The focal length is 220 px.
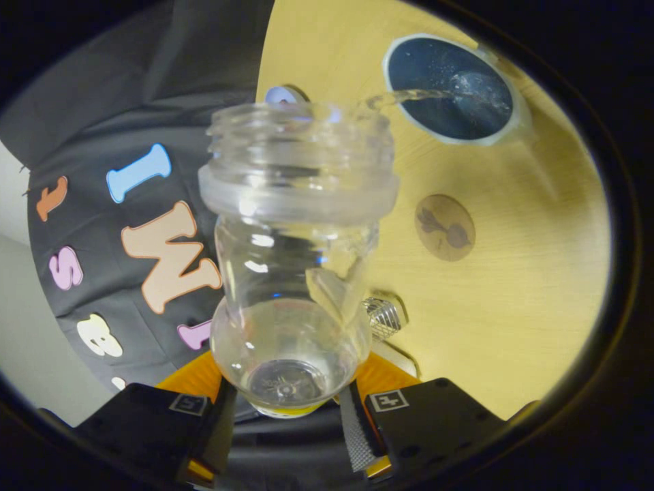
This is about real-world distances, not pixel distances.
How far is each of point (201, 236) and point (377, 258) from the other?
1.891 ft

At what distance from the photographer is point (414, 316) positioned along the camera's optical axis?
0.374 metres

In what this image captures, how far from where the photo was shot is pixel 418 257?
0.311m

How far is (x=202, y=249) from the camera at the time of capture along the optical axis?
66.4 cm

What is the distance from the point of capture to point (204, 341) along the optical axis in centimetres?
65.5

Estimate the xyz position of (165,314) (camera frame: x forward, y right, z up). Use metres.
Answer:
(0.616, -0.571, -0.285)

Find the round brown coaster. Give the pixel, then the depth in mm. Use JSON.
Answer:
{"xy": [445, 228], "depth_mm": 245}

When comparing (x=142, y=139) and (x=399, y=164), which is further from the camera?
(x=142, y=139)

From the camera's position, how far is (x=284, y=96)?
348 mm

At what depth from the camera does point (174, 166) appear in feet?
2.076

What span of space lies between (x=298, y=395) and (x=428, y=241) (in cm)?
26.5

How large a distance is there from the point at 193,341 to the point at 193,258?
0.367m

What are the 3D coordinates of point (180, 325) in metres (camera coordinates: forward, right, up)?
(0.630, -0.519, -0.334)

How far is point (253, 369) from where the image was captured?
0.077m

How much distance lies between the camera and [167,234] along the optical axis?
2.071ft

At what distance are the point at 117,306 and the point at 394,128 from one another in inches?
41.28

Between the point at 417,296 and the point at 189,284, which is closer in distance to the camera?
the point at 417,296

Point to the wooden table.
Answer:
[530,273]

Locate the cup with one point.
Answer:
(452, 88)

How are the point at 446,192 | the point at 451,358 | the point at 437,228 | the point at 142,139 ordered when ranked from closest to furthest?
the point at 446,192
the point at 437,228
the point at 451,358
the point at 142,139

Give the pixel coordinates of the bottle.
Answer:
(295,259)
